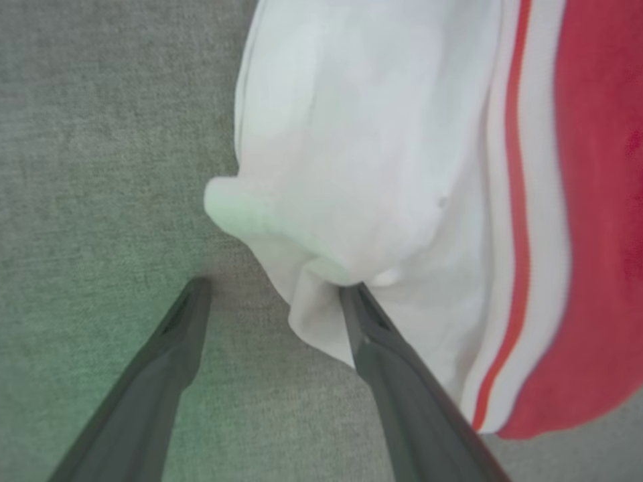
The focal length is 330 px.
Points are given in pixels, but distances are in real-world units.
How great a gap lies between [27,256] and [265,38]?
86 millimetres

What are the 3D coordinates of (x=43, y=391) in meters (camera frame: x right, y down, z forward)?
(-0.081, 0.045, 0.085)

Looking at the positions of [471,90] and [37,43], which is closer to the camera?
[37,43]

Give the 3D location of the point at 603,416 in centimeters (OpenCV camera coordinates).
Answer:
(11.0, 6.9, 13.7)

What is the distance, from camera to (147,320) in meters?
0.09

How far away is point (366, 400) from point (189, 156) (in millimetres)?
93

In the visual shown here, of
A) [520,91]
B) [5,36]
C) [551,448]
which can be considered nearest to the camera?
[5,36]

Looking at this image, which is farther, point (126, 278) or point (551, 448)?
point (551, 448)

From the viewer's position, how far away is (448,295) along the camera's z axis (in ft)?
0.36

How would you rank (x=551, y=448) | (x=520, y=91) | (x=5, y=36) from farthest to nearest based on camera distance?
(x=551, y=448)
(x=520, y=91)
(x=5, y=36)

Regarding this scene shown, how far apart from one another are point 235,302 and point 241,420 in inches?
1.55

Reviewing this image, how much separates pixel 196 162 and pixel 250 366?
0.203ft

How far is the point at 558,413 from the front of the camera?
13.1 cm

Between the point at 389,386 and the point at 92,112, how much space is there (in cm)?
9.6

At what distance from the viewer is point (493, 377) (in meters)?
0.12

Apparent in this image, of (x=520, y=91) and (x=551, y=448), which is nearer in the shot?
(x=520, y=91)

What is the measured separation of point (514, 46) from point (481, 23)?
0.039ft

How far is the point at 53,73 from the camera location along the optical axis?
7.2 centimetres

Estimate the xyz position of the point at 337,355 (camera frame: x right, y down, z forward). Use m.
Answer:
(0.005, 0.035, 0.103)

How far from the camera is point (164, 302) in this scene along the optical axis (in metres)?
0.09

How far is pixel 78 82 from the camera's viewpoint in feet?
0.24

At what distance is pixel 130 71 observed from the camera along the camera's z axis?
7.6cm

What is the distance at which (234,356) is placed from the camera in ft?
0.31
